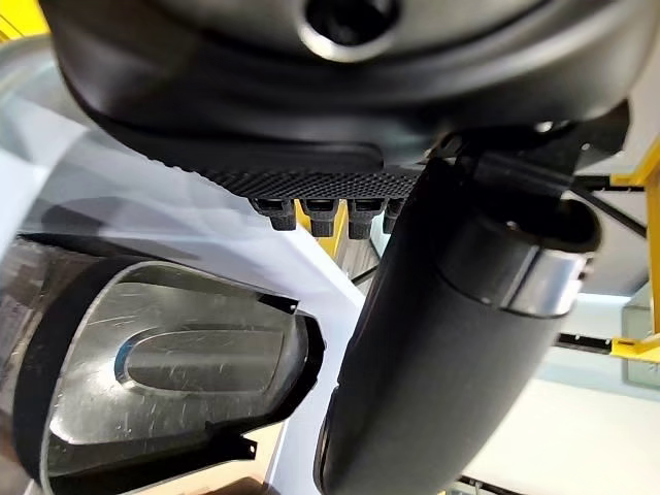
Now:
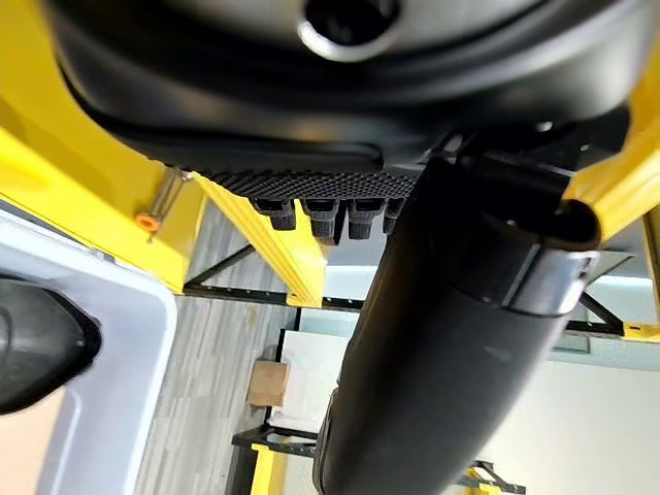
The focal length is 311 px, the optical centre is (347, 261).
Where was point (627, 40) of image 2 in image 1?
on the gripper
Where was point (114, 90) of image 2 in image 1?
on the gripper
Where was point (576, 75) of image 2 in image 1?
on the gripper
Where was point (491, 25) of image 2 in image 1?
on the gripper
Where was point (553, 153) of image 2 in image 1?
on the gripper
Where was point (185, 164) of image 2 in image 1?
on the gripper
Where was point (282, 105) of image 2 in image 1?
on the gripper
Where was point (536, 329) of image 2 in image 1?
on the gripper
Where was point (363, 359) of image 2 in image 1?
on the gripper
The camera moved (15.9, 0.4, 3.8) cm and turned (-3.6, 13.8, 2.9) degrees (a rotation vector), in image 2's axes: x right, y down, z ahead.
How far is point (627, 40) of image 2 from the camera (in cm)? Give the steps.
Same point in image 1: it moves with the camera, so can't triangulate
Depth ≈ 4.1 cm
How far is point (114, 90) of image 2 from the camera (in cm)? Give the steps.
Same point in image 1: it moves with the camera, so can't triangulate
Depth ≈ 5.3 cm
